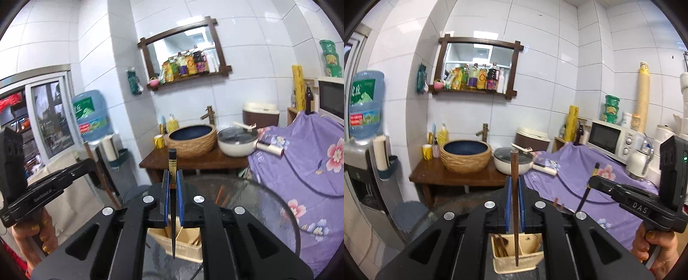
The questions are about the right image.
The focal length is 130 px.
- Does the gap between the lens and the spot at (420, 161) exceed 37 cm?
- Yes.
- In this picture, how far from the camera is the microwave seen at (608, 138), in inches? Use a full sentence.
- Measured from the camera, the microwave seen at (608, 138) is 33.1 in away.
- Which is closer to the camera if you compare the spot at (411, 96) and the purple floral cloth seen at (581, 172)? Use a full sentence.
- Between the spot at (411, 96) and the purple floral cloth seen at (581, 172), the one that comes first in depth is the spot at (411, 96).
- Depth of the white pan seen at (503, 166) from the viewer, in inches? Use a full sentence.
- The white pan seen at (503, 166) appears at a camera distance of 33.8 in.
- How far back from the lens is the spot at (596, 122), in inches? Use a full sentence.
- The spot at (596, 122) sits 38.2 in from the camera.
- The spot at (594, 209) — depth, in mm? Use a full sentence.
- Seen from the camera, the spot at (594, 209) lies at a depth of 659 mm.
